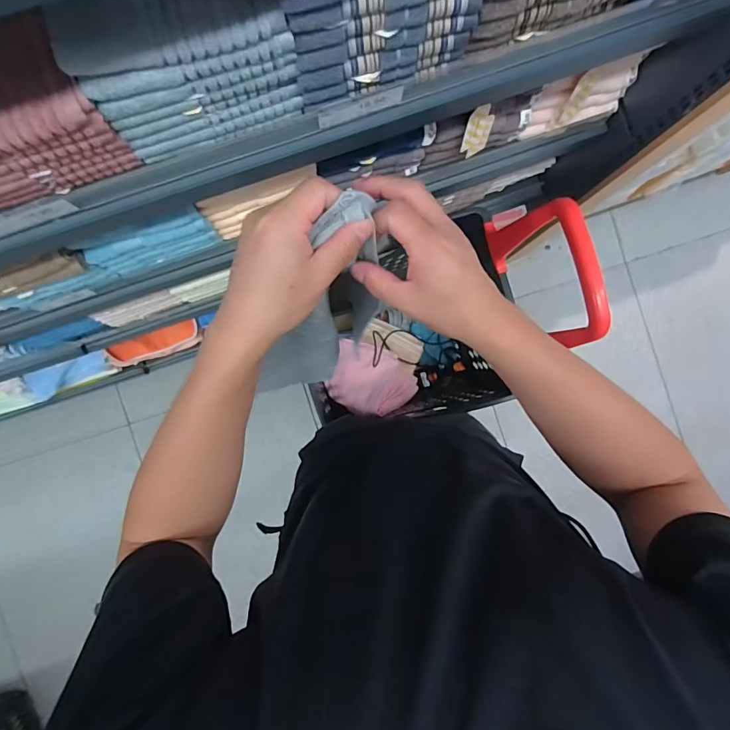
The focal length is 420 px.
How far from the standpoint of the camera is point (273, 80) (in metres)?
0.430

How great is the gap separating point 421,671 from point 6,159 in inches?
21.77

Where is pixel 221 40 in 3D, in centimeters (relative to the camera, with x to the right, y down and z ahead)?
(-12.2, -27.8, 36.9)

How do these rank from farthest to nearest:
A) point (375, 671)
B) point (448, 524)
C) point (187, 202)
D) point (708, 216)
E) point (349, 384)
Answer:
1. point (708, 216)
2. point (349, 384)
3. point (187, 202)
4. point (448, 524)
5. point (375, 671)

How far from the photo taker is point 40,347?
107.6cm

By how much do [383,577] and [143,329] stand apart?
110.6 centimetres

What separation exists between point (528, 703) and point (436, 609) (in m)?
0.063

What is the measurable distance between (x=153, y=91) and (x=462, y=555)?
0.481 m

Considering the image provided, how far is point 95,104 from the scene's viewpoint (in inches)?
15.45

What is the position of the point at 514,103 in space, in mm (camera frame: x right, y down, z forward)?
(238, -415, 679)

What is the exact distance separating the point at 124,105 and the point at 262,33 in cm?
14.8

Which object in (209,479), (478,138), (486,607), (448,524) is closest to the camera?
(486,607)

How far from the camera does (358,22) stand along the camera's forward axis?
39.4 centimetres

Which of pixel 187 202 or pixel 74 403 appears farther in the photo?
pixel 74 403

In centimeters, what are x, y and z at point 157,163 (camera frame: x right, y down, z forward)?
(-24.8, -24.0, 51.1)

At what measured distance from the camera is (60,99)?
0.376 meters

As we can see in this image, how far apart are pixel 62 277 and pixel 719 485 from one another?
2350 mm

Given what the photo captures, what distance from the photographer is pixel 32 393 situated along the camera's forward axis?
133.8cm

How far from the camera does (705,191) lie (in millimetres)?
1624

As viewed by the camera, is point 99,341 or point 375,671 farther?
point 99,341

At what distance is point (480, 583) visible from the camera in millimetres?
255

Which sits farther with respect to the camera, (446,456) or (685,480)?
(446,456)

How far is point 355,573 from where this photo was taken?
0.275 metres
